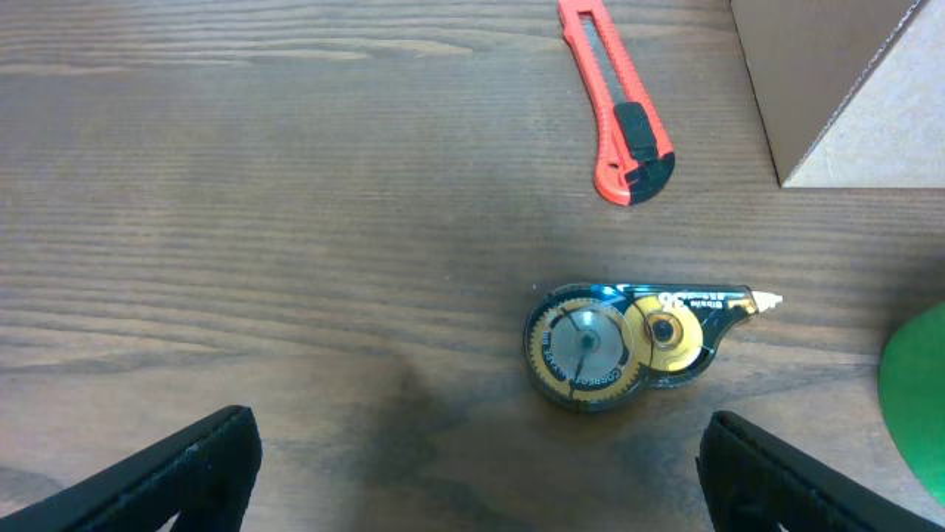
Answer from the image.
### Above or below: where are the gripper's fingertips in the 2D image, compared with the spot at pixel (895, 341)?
below

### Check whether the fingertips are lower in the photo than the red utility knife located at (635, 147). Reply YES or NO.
YES

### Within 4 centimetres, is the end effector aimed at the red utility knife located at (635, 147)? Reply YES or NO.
NO

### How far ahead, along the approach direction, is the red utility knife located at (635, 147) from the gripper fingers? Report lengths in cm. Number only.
16.1

